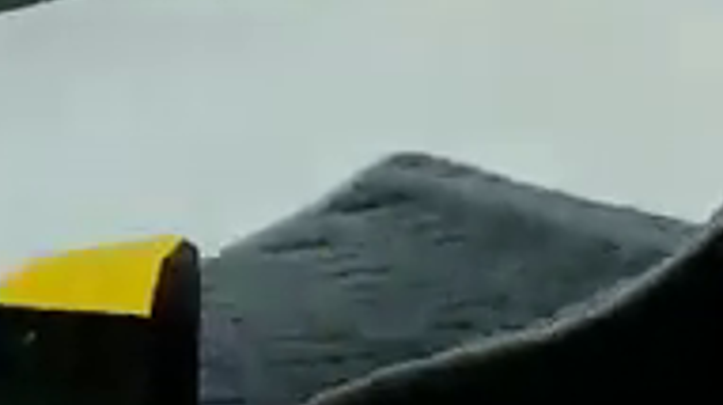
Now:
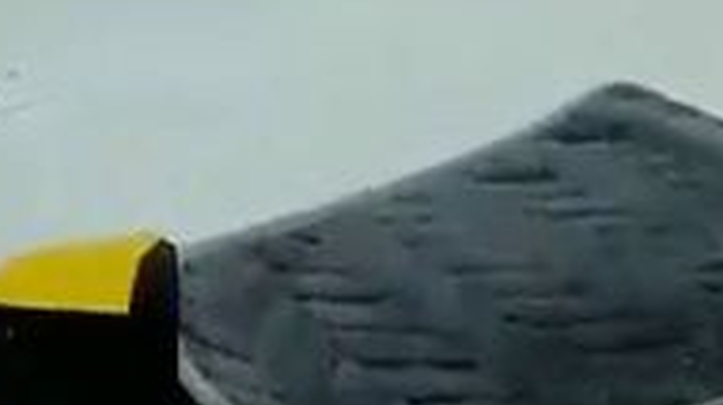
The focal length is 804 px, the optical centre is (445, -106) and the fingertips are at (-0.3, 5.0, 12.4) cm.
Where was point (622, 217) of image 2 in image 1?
[385, 275]
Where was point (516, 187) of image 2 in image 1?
[304, 253]
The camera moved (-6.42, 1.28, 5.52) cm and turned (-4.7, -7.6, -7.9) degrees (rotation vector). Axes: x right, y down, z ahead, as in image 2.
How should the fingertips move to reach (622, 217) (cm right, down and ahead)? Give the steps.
Match in image 1: (385, 275)
Lens distortion: too large to triangulate
Estimated depth ≈ 26.2 cm
Right of the camera ≈ 6.2 cm
Down from the camera ≈ 11.4 cm
From the fingertips = (right, down, depth) - fingertips = (6.2, 11.4, 26.2) - (-0.3, 5.0, 12.4) = (6.5, 6.4, 13.8) cm
Between the fingers? no
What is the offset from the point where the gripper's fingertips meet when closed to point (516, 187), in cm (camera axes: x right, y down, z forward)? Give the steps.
Match in image 1: (304, 253)
Lens distortion: too large to triangulate
Estimated depth ≈ 28.4 cm
Right of the camera ≈ 2.7 cm
Down from the camera ≈ 10.9 cm
From the fingertips = (right, down, depth) - fingertips = (2.7, 10.9, 28.4) - (-0.3, 5.0, 12.4) = (3.0, 5.9, 16.0) cm
Between the fingers? no
